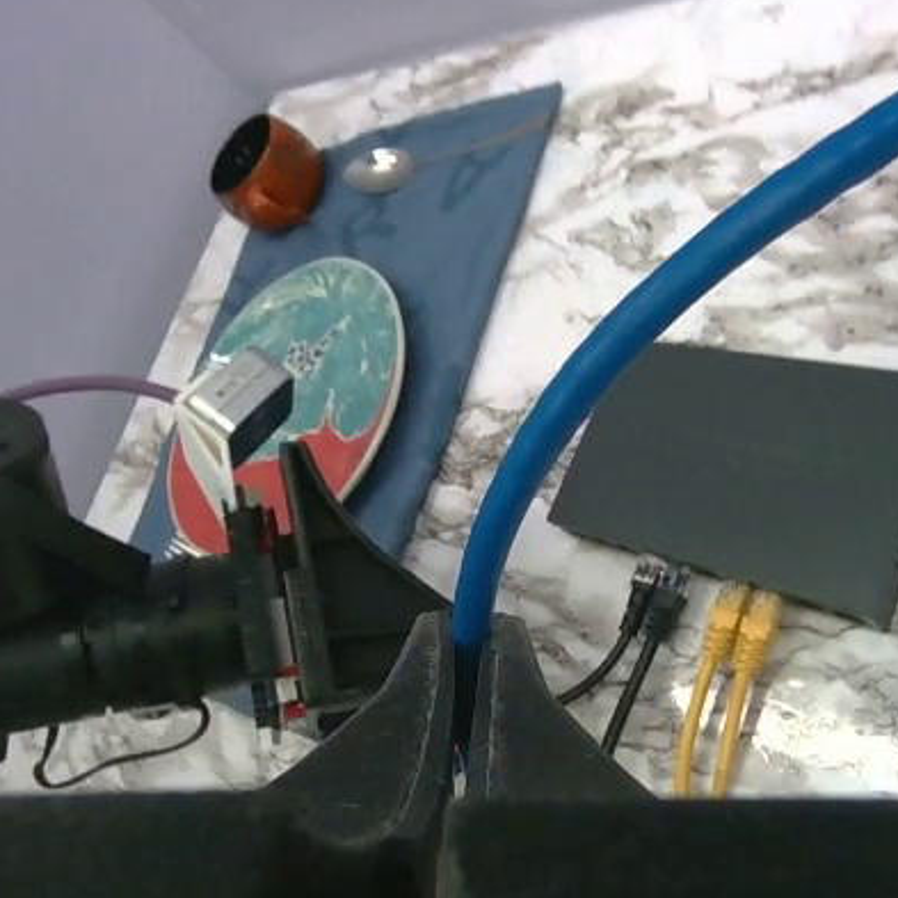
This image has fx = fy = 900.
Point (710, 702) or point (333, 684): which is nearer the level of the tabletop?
point (710, 702)
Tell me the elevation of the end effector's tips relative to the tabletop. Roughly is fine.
243 mm
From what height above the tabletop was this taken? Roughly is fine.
359 mm
